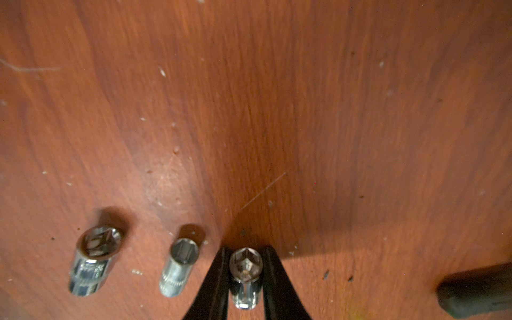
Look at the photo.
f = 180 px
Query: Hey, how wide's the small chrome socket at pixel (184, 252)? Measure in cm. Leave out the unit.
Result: 1.1
